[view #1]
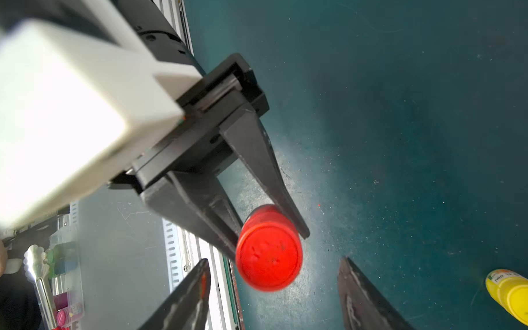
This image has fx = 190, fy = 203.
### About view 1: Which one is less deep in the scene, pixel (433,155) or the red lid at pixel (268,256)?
the red lid at pixel (268,256)

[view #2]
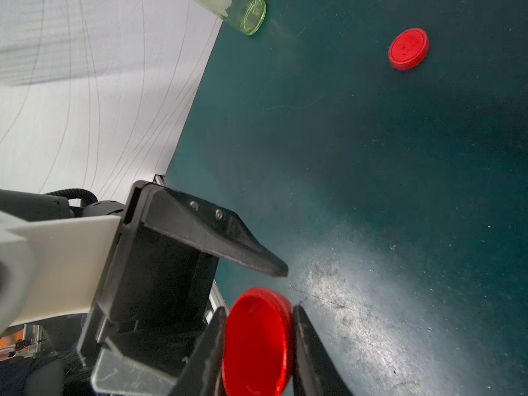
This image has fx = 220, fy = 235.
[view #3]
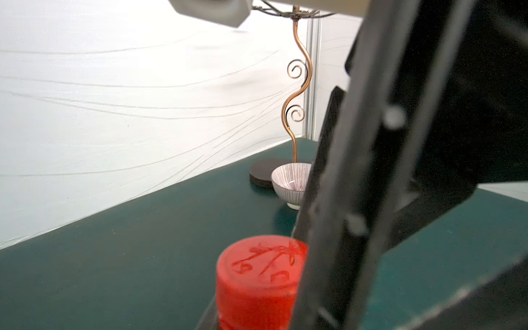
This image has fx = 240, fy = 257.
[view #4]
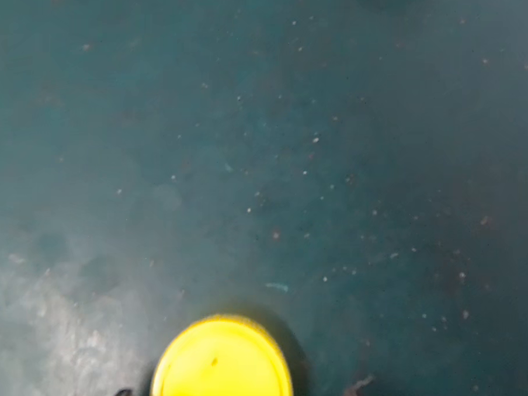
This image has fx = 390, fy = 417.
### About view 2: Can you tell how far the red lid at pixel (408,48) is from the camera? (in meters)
0.230 m

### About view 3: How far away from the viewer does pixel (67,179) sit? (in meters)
0.436 m

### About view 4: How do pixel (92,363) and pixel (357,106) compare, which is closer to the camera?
pixel (92,363)

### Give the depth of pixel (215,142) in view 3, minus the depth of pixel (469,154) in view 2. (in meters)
0.417 m

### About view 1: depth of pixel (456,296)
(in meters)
0.213 m

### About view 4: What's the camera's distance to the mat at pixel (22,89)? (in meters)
0.116 m

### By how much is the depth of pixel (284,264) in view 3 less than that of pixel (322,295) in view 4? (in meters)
0.036 m

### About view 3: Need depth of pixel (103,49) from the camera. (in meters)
0.426 m

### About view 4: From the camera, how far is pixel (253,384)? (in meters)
0.093 m

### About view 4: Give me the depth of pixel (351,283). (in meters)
0.111 m

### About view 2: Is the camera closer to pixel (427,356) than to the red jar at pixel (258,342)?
no

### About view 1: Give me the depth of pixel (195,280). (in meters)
0.090 m

